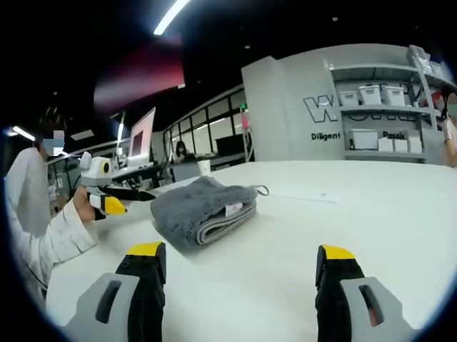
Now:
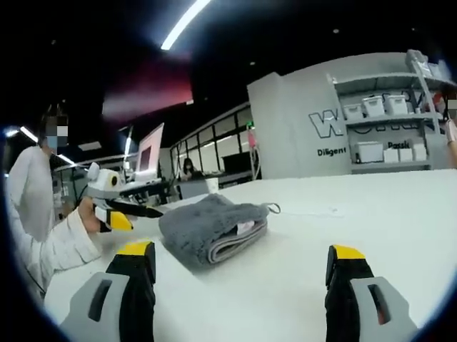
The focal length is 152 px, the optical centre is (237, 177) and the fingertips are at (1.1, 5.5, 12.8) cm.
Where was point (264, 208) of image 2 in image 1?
[253, 190]
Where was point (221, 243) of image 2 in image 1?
[209, 224]
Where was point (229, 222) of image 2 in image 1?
[217, 204]
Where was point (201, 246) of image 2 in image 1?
[190, 228]
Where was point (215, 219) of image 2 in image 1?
[204, 201]
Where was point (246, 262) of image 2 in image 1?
[235, 244]
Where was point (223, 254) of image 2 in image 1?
[211, 236]
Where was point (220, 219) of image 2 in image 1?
[208, 202]
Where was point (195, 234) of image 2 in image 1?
[184, 216]
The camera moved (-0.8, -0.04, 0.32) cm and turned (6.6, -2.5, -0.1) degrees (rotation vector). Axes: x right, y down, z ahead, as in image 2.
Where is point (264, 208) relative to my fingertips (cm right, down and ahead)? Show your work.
In image 1: (253, 190)
Lens distortion: small
Corrected for the turn = (253, 190) rotated by (-6.6, 2.5, 0.1) degrees = (260, 208)
Shift in x = 260 - 264 = -4 px, too small to triangulate
Depth by eye ~ 24.4 cm
Right of the camera ~ 4.6 cm
Down from the camera ~ 5.1 cm
From the fingertips = (right, down, depth) - fingertips = (4.6, 5.1, 24.4) - (1.1, 5.5, 12.8) = (3.5, -0.4, 11.6) cm
Between the fingers? no
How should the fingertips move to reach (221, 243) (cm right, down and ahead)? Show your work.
In image 1: (209, 224)
Lens distortion: small
Corrected for the turn = (209, 224) rotated by (-6.6, 2.5, 0.1) degrees = (215, 244)
Shift in x = 215 - 221 = -6 px, too small to triangulate
Depth by eye ~ 18.5 cm
Right of the camera ~ -2.0 cm
Down from the camera ~ 8.6 cm
From the fingertips = (right, down, depth) - fingertips = (-2.0, 8.6, 18.5) - (1.1, 5.5, 12.8) = (-3.1, 3.1, 5.7) cm
Between the fingers? no
